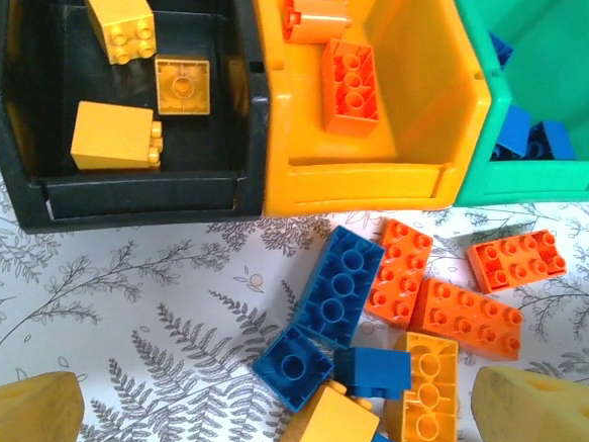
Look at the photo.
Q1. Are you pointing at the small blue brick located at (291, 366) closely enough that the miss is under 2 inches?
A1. Nope

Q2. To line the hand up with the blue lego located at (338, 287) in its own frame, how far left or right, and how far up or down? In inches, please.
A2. Right 1.5 inches, down 2.0 inches

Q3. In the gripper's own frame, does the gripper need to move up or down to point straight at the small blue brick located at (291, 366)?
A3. Down

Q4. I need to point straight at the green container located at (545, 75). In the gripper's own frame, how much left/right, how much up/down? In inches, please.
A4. Right 8.1 inches, up 2.3 inches

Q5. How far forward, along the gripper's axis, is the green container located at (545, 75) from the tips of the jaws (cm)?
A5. 25.2 centimetres

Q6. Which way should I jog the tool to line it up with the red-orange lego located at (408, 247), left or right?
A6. Right

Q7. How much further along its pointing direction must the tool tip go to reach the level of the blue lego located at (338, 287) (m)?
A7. 0.123 metres

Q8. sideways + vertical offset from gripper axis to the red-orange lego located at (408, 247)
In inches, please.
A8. Right 3.4 inches, down 1.6 inches

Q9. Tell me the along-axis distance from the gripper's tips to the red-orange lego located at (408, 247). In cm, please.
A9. 15.5 centimetres

